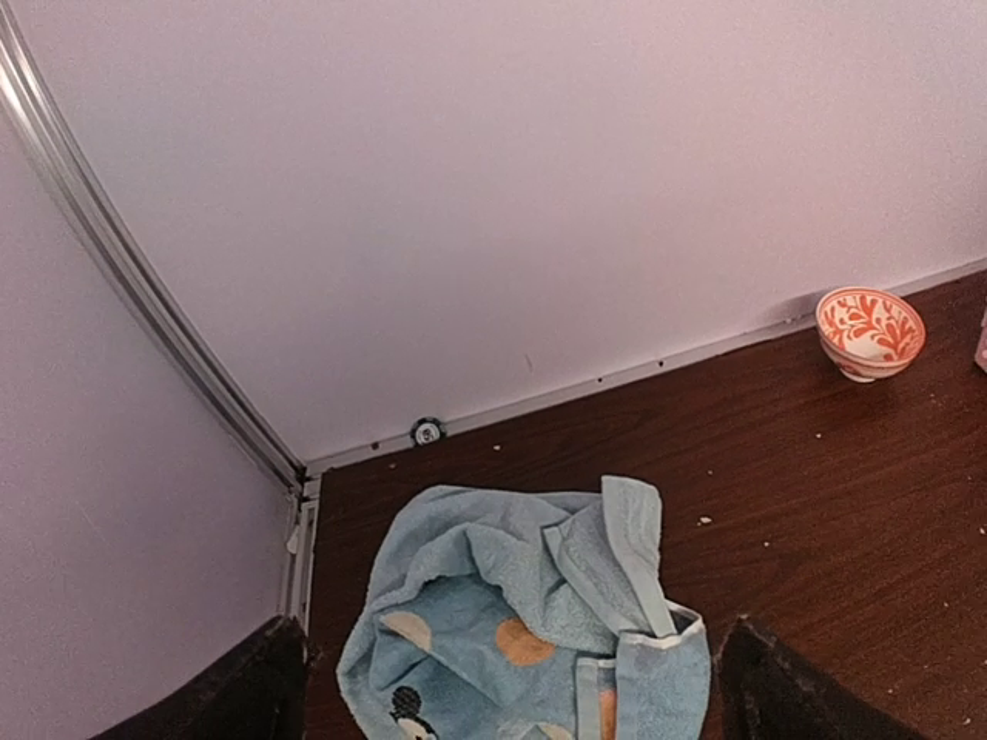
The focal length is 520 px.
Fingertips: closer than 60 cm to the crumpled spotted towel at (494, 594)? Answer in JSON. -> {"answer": true}
